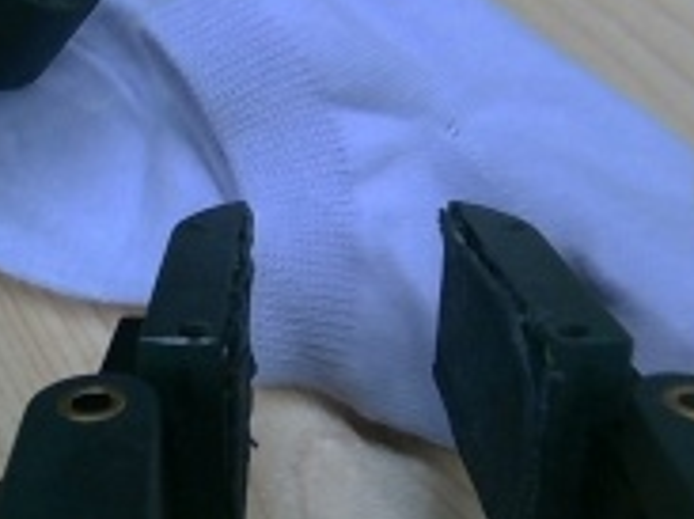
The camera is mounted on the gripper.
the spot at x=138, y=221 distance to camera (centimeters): 12
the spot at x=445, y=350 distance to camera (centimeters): 10
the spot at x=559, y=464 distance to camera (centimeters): 7
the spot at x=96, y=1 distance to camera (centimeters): 13
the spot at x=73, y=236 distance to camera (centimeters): 12
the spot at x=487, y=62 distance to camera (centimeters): 12
